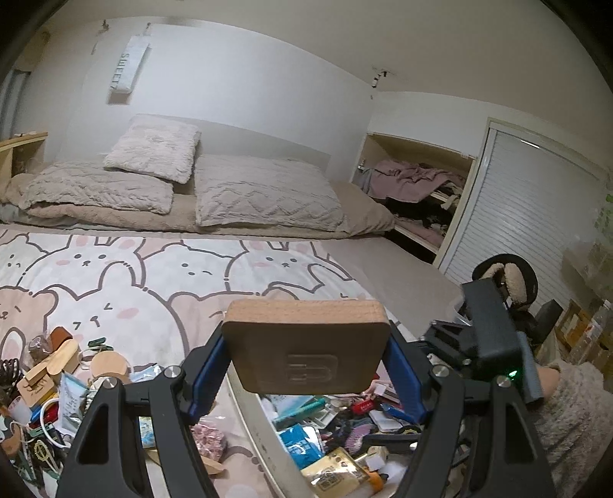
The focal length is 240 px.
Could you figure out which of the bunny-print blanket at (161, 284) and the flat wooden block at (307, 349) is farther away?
The bunny-print blanket.

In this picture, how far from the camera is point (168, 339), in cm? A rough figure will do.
~36 centimetres.

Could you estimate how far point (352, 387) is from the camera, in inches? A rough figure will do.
~5 inches.

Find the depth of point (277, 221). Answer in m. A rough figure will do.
~0.95 metres.

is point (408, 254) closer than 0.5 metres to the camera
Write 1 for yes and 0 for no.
0

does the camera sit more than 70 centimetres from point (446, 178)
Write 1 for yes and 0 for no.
1

